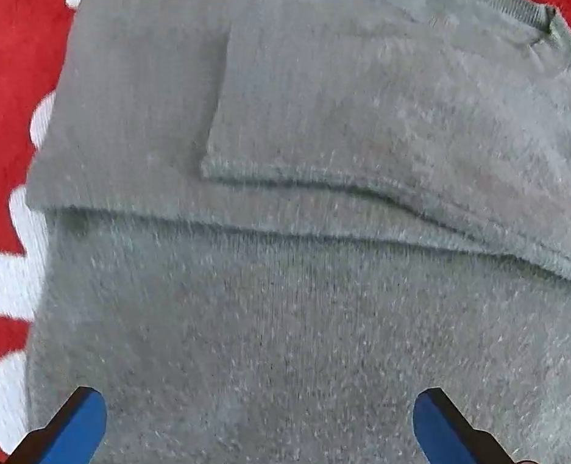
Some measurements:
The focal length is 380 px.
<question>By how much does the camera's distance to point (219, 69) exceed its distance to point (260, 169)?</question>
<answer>2.9 cm</answer>
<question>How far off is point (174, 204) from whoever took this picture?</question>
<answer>14.8 cm</answer>
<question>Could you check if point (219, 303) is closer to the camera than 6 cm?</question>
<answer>no</answer>
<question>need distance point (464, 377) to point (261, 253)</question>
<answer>10.2 cm</answer>
